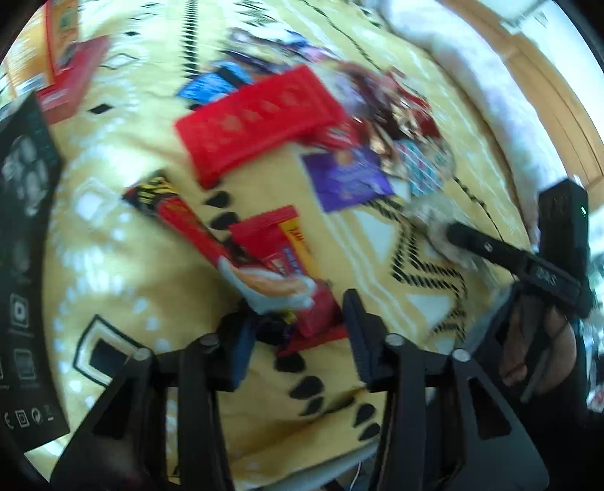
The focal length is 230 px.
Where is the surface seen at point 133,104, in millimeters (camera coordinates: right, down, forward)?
(-133, -110, 127)

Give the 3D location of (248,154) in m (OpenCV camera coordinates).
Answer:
(-0.032, -0.055, 0.140)

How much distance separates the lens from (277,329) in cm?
10.2

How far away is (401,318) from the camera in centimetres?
12.6

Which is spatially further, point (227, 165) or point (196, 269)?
point (227, 165)

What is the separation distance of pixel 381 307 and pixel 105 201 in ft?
0.578

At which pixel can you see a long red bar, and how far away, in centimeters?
(181, 218), 10.5 centimeters

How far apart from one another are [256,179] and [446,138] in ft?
1.135

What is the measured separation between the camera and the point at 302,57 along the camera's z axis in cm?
24.3

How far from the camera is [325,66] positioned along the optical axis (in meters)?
0.256

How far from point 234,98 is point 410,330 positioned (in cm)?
19.5

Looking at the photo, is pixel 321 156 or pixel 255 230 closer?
pixel 255 230

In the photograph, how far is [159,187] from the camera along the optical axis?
0.361 feet

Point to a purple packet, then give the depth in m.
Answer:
(347, 177), 0.170 m

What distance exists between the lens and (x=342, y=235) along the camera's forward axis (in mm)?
148

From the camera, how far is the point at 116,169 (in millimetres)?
109

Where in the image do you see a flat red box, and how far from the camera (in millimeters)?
[256,120], 140 millimeters

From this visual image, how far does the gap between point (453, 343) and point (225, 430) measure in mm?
199

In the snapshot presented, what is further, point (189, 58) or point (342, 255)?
point (189, 58)

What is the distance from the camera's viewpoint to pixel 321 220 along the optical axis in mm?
149
